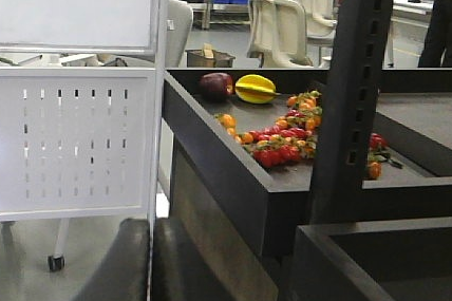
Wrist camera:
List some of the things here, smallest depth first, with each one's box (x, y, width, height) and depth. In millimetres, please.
1. orange cherry tomato: [366, 162, 16, 18], 933 mm
2. orange cherry tomato: [215, 113, 22, 16], 1090 mm
3. dark red apple: [199, 72, 34, 30], 1321 mm

